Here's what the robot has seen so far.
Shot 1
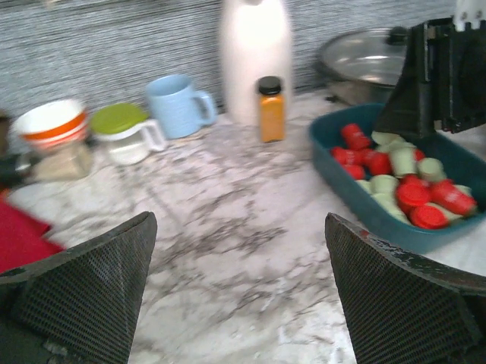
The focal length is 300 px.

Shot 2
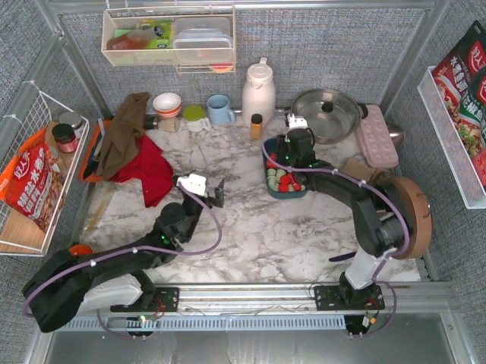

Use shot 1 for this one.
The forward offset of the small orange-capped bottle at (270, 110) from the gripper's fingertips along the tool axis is 318 mm.
